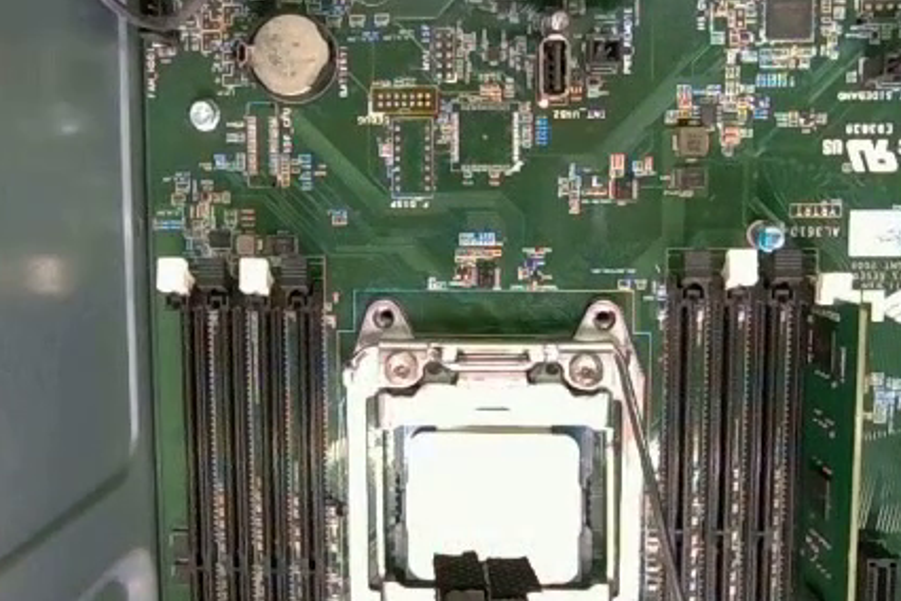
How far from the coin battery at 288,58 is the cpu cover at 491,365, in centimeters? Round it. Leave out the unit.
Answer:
9
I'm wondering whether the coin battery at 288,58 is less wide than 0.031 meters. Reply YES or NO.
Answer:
YES.
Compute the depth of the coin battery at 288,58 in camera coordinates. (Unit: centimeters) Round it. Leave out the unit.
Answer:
21
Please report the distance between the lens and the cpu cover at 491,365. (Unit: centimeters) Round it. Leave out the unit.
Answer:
21
